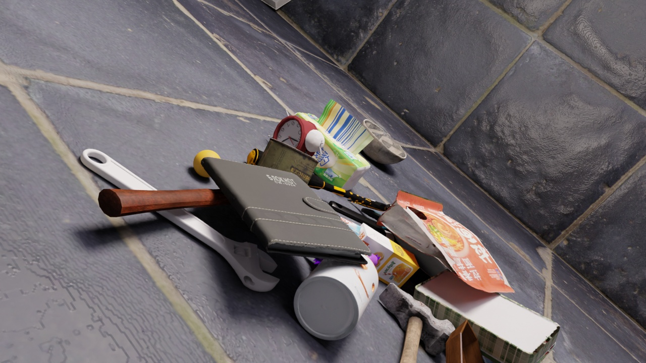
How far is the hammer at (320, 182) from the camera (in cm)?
89.1
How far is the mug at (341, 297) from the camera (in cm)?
57.9
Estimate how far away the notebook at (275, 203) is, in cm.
60.0
